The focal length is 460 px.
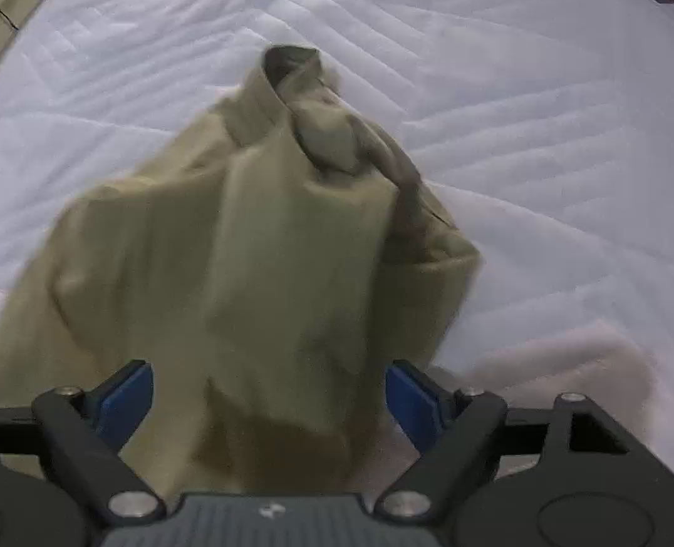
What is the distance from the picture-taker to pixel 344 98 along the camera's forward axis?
260 mm

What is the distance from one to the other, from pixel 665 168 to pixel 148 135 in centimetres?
32.0

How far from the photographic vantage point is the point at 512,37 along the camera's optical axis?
0.259 m

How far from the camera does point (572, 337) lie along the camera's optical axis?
0.664 ft

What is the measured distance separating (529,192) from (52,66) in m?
0.383

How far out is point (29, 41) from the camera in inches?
14.05

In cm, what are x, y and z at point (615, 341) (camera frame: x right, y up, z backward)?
(13.7, -3.4, -19.9)

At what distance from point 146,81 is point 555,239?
279 mm

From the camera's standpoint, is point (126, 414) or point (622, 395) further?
point (622, 395)

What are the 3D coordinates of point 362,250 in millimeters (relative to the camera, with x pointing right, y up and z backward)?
(8, 8, -154)

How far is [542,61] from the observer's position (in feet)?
0.823

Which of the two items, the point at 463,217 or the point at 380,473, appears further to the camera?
the point at 463,217

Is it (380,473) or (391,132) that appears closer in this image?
(380,473)

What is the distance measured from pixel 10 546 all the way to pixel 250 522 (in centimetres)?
3.1

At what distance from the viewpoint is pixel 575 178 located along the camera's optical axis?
22.6 centimetres

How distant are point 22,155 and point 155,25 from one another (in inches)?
5.76

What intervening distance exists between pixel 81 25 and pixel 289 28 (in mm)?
214

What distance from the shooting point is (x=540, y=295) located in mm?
211

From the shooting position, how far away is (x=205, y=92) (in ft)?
0.911

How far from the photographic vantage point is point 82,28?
0.335 m

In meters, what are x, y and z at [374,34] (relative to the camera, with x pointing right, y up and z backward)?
(0.028, 0.152, -0.273)

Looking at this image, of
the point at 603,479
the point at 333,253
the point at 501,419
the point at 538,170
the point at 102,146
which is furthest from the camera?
the point at 102,146

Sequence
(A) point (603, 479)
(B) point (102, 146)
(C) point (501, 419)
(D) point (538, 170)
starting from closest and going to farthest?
1. (A) point (603, 479)
2. (C) point (501, 419)
3. (D) point (538, 170)
4. (B) point (102, 146)
